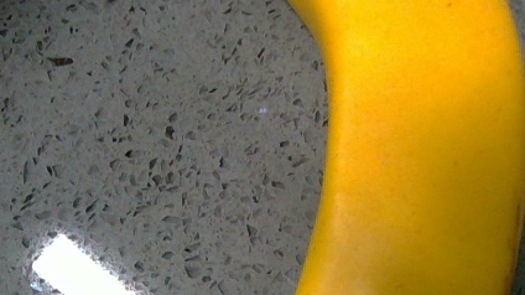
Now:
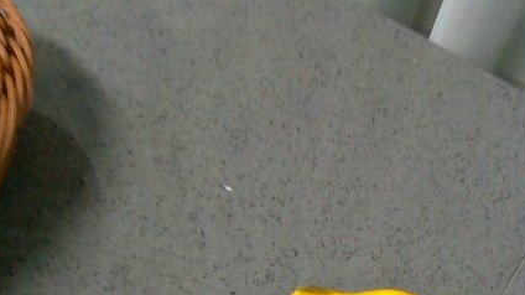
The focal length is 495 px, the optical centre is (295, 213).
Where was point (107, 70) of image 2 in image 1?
out of view
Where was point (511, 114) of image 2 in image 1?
out of view
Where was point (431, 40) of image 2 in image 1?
out of view
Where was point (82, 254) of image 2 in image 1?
out of view
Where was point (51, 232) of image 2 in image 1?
out of view
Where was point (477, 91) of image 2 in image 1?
out of view
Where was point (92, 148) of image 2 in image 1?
out of view
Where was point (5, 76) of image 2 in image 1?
out of view
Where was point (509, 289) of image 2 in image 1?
out of view
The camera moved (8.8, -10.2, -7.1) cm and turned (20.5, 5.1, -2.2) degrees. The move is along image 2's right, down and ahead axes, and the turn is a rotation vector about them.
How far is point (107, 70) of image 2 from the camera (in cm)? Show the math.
In image 1: out of view, so can't triangulate
Depth by eye ≈ 33.1 cm
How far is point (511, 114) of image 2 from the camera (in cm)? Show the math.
In image 1: out of view, so can't triangulate
Depth by eye ≈ 32.8 cm
